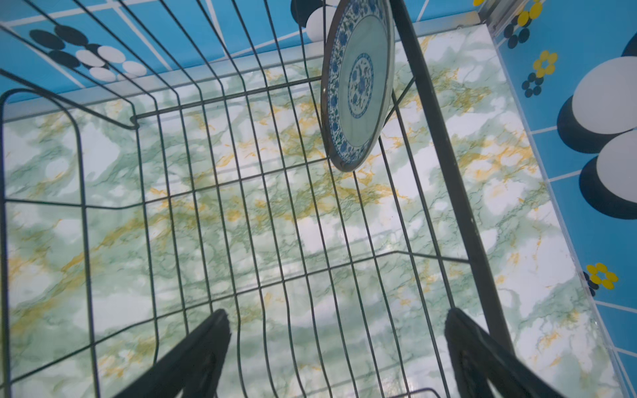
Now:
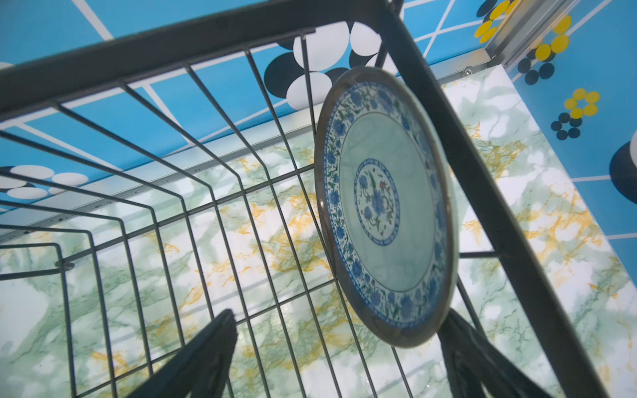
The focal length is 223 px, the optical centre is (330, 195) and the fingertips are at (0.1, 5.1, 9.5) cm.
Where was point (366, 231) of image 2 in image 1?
[350, 111]
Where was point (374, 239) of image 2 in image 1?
[354, 115]
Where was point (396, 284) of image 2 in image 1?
[359, 141]
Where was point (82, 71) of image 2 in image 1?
out of view
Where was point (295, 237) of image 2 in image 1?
[302, 132]
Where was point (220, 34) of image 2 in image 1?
out of view
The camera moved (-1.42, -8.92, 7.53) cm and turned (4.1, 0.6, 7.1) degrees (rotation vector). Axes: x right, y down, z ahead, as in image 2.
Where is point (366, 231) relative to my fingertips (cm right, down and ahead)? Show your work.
Same point in image 1: (350, 111)
Lens distortion: small, but non-square pixels can throw off triangulation
Depth by eye: about 15.2 cm
Right of the camera: about 2.4 cm
Down from the camera: about 2.3 cm
From the fingertips = (right, down, depth) - fingertips = (2.4, 2.3, 15.2) - (0.1, 5.1, 9.5) = (2.3, -2.8, 5.7) cm
Would the fingertips close on that exact spot? no
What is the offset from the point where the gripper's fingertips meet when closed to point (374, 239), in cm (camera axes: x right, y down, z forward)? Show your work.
Same point in image 1: (354, 115)
Lens distortion: small, but non-square pixels can throw off triangulation
Depth by eye: about 14.5 cm
Right of the camera: about 2.8 cm
Down from the camera: about 2.7 cm
From the fingertips = (right, down, depth) - fingertips = (2.8, 2.7, 14.5) - (0.1, 5.1, 9.5) = (2.7, -2.4, 5.0) cm
Would the fingertips close on that exact spot? no
